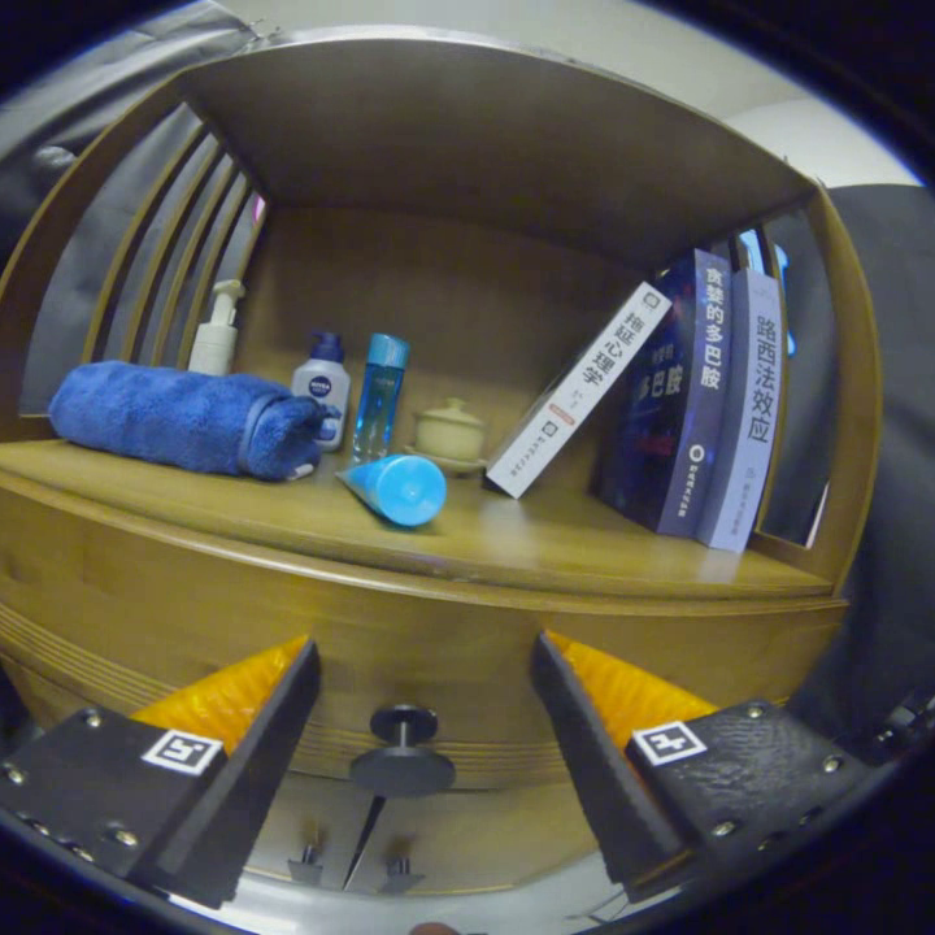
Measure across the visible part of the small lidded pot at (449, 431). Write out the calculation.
True size: about 6.4 cm
Opposite edges: (416, 429), (486, 429)
Apparent size = 486 - 416 = 70 px
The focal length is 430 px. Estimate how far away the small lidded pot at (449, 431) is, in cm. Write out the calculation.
Depth = focal length * true size / apparent size = 430 * 6.4 / 70 = 39.3 cm
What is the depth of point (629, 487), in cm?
34.6
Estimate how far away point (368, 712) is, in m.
0.14
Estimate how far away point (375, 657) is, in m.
0.14
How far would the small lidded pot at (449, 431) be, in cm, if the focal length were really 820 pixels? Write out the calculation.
Depth = focal length * true size / apparent size = 820 * 6.4 / 70 = 75.0 cm
